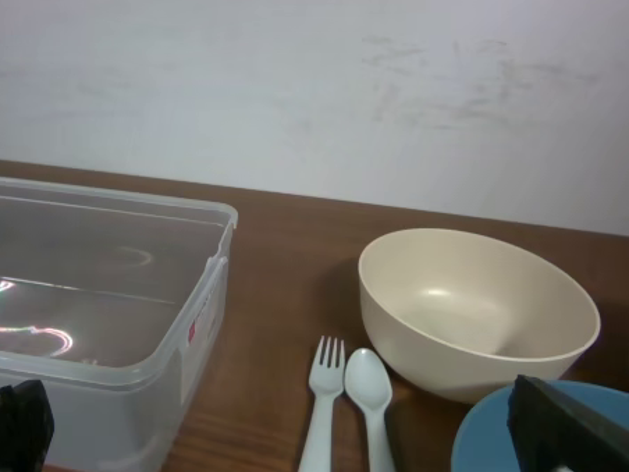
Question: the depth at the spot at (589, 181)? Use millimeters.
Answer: Approximately 591 mm

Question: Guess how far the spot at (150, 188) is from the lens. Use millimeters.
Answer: Approximately 616 mm

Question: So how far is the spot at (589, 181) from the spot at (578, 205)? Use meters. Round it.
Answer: Approximately 0.03 m

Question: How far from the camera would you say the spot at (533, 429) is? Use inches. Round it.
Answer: Approximately 4 in

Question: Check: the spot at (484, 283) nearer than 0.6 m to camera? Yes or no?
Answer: Yes

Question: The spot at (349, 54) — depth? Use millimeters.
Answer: Approximately 546 mm

